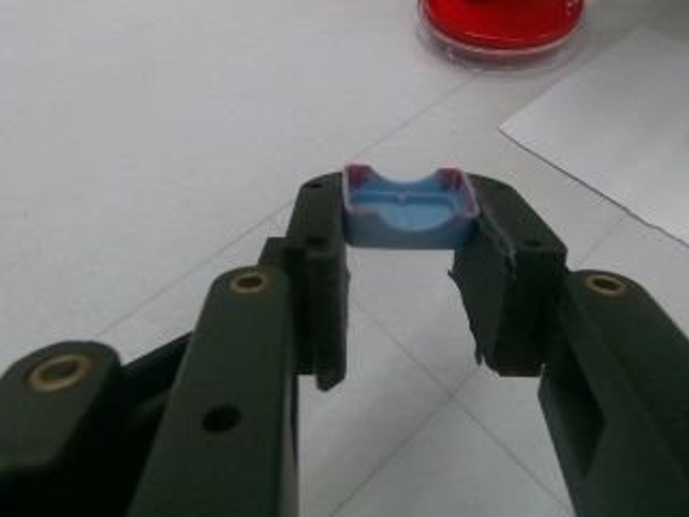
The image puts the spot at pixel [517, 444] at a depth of 13 centimetres.
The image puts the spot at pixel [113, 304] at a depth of 16 centimetres.
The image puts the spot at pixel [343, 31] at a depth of 24 centimetres.
